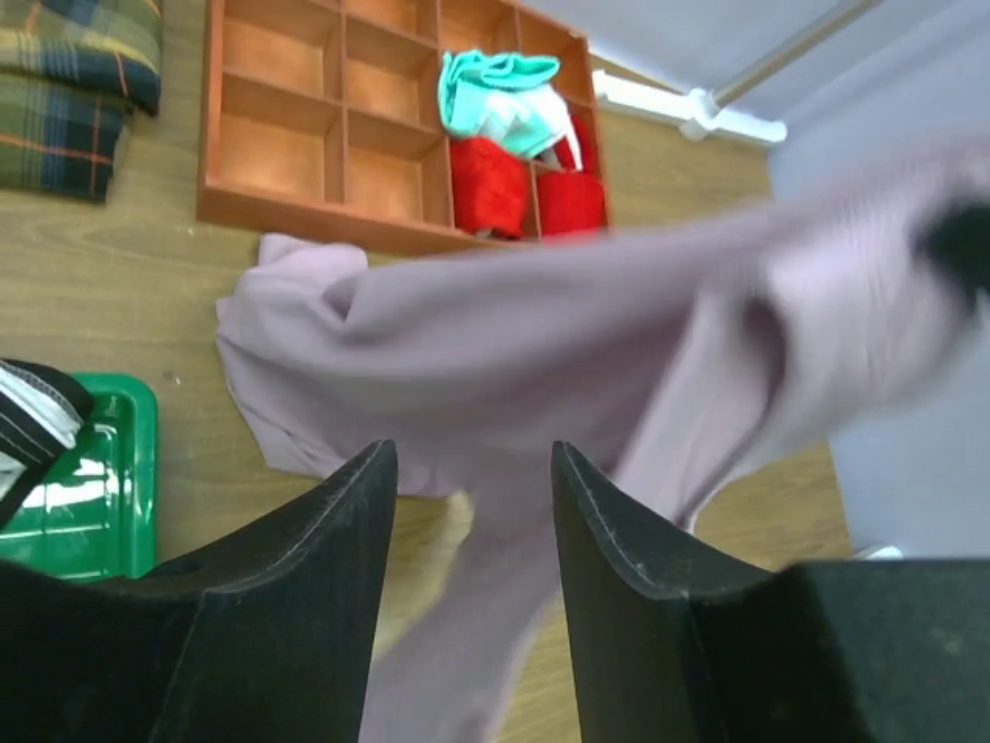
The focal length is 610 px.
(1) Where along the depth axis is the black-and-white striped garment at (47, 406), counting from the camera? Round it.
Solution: I'd estimate 28 cm.
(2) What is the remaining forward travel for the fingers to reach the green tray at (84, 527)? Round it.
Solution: About 7 cm.
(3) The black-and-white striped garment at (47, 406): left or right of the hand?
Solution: Easy: left.
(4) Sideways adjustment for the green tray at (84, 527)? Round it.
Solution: 22 cm left, roughly.
